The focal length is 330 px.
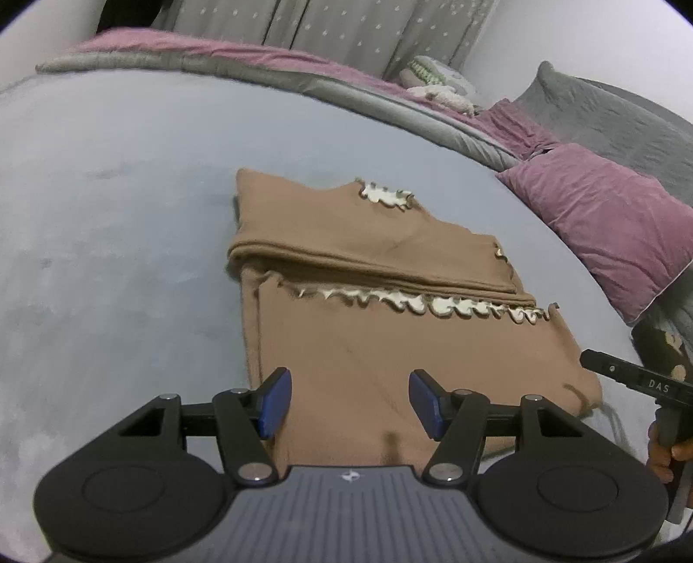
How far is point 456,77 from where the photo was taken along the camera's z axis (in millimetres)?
1668

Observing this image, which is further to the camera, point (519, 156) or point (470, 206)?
point (519, 156)

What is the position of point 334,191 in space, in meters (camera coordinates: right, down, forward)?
(-0.014, -0.107, 0.379)

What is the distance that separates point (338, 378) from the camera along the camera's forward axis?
0.196 m

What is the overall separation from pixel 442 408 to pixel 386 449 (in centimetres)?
9.6

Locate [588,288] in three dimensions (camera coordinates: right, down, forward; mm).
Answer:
(517, 7, 557)

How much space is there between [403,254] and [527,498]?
28.7 cm

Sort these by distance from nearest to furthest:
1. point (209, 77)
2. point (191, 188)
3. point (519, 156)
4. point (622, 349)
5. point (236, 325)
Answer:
point (236, 325) < point (191, 188) < point (622, 349) < point (209, 77) < point (519, 156)

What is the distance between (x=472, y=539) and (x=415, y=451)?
15.2 cm

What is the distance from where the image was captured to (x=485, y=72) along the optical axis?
5.901ft

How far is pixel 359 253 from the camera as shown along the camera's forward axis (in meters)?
0.287

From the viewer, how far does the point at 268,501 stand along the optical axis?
0.048m

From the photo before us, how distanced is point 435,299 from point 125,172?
35.4 centimetres

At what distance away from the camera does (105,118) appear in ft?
1.228

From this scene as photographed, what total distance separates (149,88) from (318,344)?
2.381 feet

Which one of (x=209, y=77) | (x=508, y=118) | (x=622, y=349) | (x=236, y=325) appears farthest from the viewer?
(x=508, y=118)

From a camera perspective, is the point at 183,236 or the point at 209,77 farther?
the point at 209,77

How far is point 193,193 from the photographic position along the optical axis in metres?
0.299

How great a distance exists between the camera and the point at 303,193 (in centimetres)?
31.4

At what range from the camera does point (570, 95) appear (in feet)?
3.434

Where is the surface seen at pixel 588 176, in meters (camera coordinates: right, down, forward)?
(0.674, -0.308, 0.693)

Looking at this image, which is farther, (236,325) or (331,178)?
(331,178)

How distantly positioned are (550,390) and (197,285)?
1.040ft
